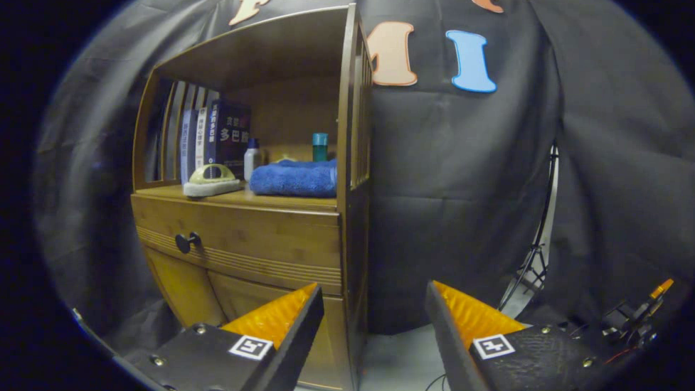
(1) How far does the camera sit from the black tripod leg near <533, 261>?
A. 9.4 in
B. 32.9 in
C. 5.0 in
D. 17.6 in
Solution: B
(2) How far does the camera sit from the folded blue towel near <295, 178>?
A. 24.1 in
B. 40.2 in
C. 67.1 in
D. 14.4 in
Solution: D
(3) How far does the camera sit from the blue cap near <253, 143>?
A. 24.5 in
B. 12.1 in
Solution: A
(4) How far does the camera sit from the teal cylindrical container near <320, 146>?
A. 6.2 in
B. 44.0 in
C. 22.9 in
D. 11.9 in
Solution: C
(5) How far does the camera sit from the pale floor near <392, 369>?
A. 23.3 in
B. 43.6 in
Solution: A
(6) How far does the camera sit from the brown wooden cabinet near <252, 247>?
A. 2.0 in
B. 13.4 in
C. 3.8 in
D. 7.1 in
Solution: B
